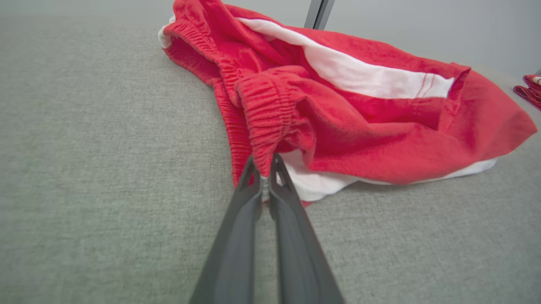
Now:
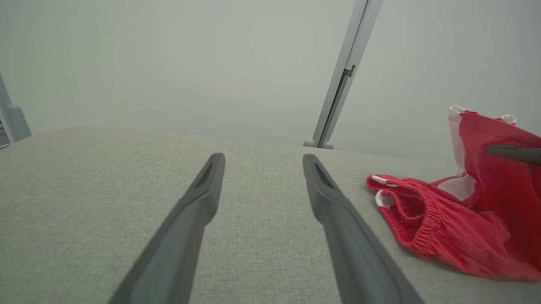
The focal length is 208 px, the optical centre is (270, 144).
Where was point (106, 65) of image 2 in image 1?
out of view
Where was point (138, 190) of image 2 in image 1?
[67, 66]
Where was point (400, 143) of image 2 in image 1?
[400, 42]
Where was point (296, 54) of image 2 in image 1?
out of view
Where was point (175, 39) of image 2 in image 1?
out of view
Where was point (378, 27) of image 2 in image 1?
out of view
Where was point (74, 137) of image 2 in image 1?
out of view
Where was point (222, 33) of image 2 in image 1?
out of view
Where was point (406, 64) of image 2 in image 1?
out of view
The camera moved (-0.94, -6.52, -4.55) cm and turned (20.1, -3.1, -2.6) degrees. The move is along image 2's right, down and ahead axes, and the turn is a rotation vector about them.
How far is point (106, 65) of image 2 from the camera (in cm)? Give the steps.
In image 1: out of view, so can't triangulate
Depth ≈ 57.3 cm
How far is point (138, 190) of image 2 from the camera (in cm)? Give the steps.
In image 1: (67, 66)
Lens distortion: too large to triangulate
Depth ≈ 23.9 cm
